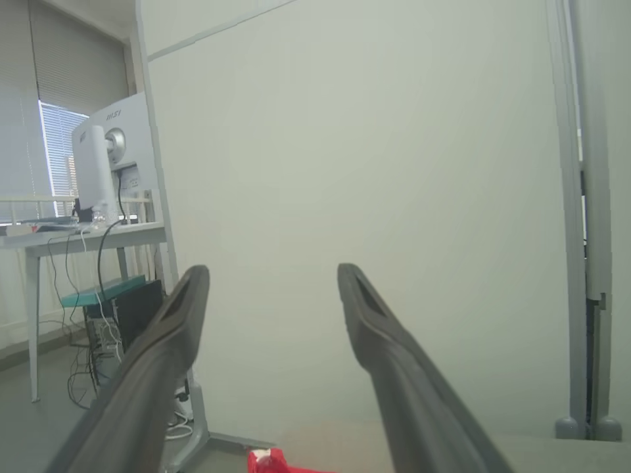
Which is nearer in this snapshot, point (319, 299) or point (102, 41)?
point (319, 299)

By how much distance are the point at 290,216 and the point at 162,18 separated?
703 millimetres

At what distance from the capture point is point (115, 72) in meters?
2.84

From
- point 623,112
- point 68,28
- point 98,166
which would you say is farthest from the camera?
point 68,28

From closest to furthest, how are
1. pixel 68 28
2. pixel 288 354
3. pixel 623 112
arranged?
pixel 623 112, pixel 288 354, pixel 68 28

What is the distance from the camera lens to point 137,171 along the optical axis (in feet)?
3.83

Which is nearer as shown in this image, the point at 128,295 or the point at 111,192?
the point at 111,192

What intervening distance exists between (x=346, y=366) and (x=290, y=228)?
36.7cm

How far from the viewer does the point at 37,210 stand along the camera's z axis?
214.8cm

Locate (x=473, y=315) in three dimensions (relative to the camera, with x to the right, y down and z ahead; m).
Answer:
(0.333, 0.168, 0.711)

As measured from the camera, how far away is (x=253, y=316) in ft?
2.82

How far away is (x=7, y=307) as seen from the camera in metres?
1.83

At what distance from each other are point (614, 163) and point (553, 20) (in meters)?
0.30

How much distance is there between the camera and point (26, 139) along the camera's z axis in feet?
6.44

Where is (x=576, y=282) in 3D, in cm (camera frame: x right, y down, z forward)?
(50.7, 8.9, 66.5)

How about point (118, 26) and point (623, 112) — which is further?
point (118, 26)

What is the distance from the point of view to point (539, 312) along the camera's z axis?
678mm

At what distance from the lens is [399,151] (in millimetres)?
739

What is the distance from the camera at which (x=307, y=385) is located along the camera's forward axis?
0.83m

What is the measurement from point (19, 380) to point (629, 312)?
2.53 meters

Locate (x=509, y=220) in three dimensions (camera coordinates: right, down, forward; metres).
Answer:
(0.387, -0.032, 0.685)

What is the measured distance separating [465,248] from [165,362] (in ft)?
2.39

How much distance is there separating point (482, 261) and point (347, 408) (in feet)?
1.54
